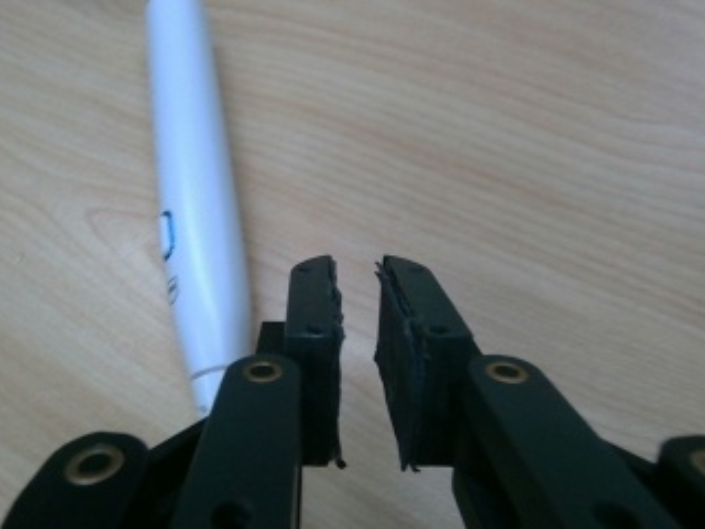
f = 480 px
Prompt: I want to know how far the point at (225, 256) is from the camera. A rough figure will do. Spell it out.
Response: Fifteen centimetres.

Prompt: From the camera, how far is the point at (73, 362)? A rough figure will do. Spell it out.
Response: Fourteen centimetres.

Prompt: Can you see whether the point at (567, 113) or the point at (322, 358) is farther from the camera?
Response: The point at (567, 113).

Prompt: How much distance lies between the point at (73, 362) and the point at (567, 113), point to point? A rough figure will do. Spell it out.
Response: Nineteen centimetres.

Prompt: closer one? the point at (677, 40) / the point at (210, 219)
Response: The point at (210, 219).

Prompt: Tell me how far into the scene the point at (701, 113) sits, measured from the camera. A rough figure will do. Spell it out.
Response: Nineteen centimetres.

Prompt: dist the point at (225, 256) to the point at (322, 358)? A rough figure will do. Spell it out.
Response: Eight centimetres.

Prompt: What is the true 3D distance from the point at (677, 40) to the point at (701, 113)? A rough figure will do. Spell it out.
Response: Four centimetres.

